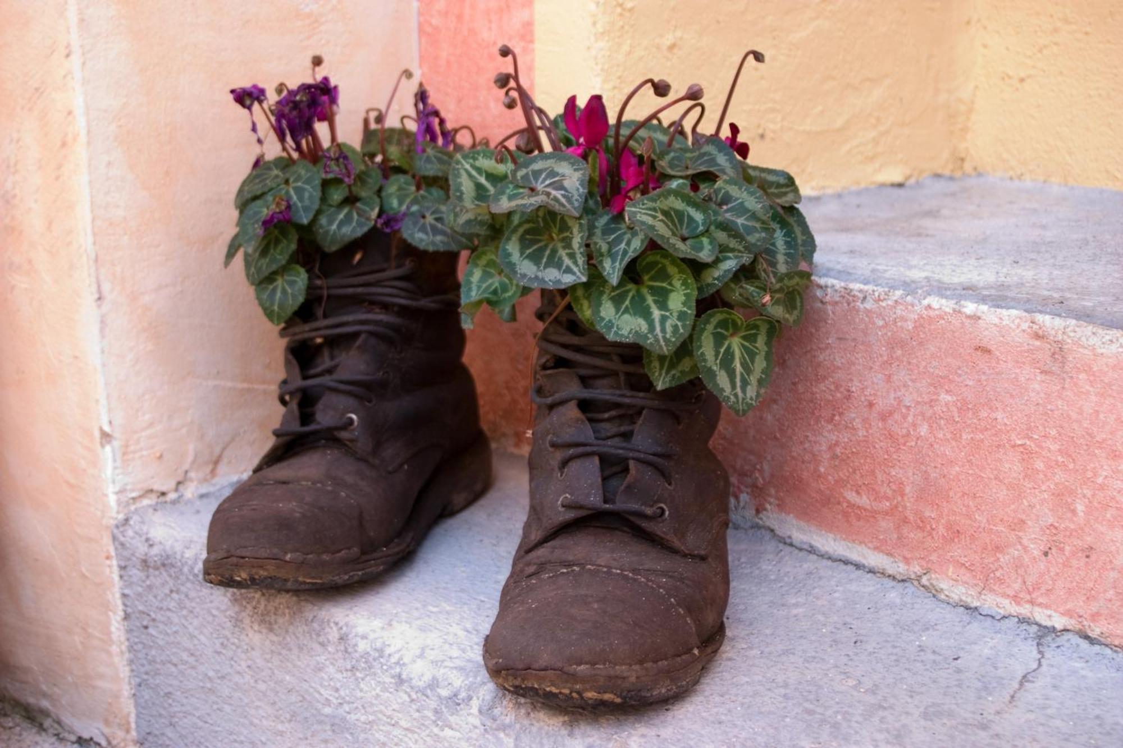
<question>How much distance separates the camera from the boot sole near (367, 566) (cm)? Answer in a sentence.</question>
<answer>Relative to the camera, the boot sole near (367, 566) sits at a depth of 95.1 cm.</answer>
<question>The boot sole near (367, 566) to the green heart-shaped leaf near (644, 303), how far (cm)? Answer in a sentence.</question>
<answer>The boot sole near (367, 566) and the green heart-shaped leaf near (644, 303) are 23.1 cm apart.</answer>
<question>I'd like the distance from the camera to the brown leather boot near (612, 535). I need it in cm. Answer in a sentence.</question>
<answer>The estimated depth of the brown leather boot near (612, 535) from the camera is 87.5 cm.</answer>
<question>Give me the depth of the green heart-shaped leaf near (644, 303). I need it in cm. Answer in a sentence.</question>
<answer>Relative to the camera, the green heart-shaped leaf near (644, 303) sits at a depth of 86.3 cm.</answer>
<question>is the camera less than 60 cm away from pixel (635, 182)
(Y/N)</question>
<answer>N.</answer>
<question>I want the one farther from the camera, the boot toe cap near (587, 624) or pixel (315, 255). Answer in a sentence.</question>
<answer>Depth comparison of the boot toe cap near (587, 624) and pixel (315, 255): the farther is pixel (315, 255).</answer>
